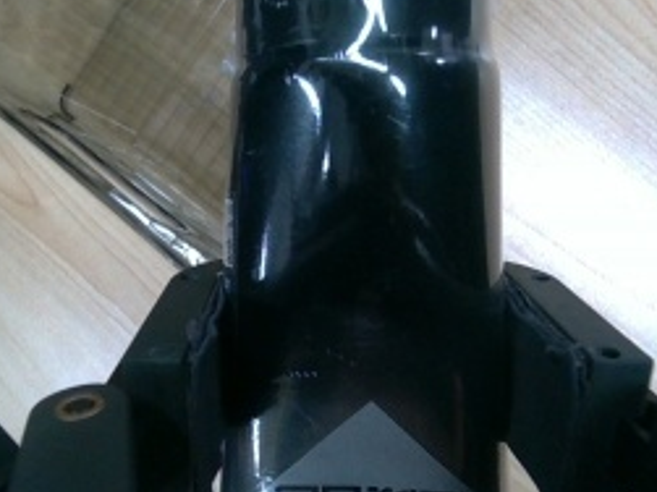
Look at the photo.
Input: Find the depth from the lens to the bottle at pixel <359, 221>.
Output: 7.8 cm.
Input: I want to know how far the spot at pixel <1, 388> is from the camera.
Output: 28.0 cm.
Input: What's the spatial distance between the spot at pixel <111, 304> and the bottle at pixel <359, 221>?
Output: 22.1 cm.
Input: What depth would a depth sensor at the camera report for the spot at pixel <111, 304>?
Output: 26.8 cm.
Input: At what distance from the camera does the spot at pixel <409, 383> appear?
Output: 7.6 cm.
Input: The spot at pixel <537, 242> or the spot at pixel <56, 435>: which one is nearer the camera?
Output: The spot at pixel <56, 435>.
